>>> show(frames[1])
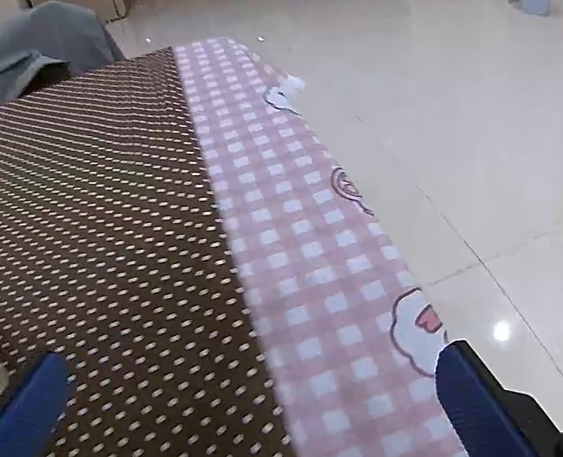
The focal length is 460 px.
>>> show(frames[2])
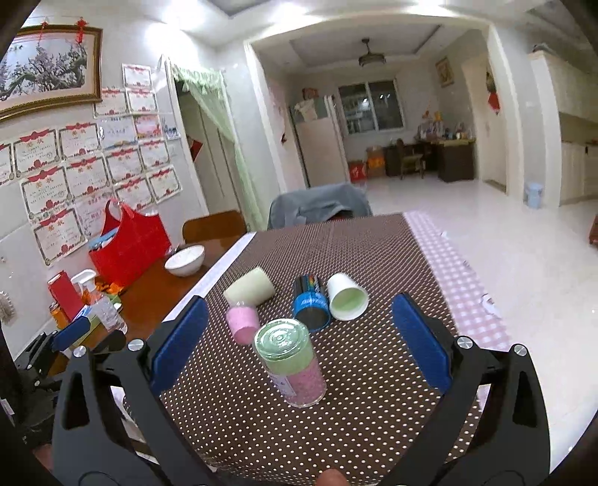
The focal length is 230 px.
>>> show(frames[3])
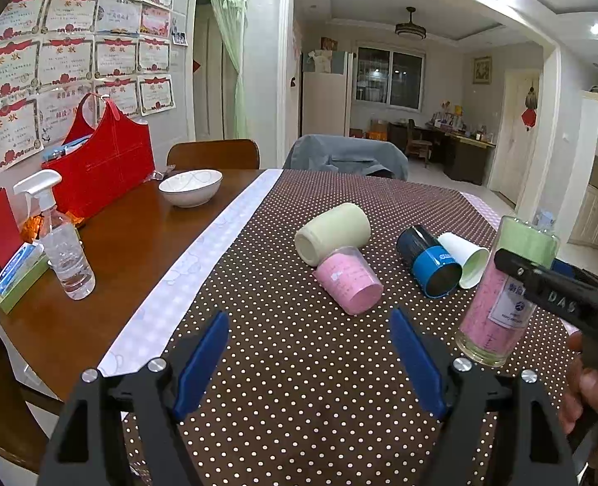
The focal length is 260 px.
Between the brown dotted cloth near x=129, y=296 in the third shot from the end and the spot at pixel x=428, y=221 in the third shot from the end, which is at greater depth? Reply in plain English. Checking the brown dotted cloth near x=129, y=296 in the third shot from the end against the spot at pixel x=428, y=221 in the third shot from the end, the farther from the camera turns out to be the spot at pixel x=428, y=221 in the third shot from the end.
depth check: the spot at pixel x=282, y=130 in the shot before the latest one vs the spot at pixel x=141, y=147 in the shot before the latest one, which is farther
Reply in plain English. Ranking the spot at pixel x=282, y=130 in the shot before the latest one and the spot at pixel x=141, y=147 in the shot before the latest one by depth, the farther comes out as the spot at pixel x=282, y=130 in the shot before the latest one.
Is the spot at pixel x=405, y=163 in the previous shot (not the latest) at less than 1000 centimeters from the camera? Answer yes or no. Yes
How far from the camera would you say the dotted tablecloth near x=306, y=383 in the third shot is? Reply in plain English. The dotted tablecloth near x=306, y=383 in the third shot lies at roughly 22.7 centimeters from the camera.
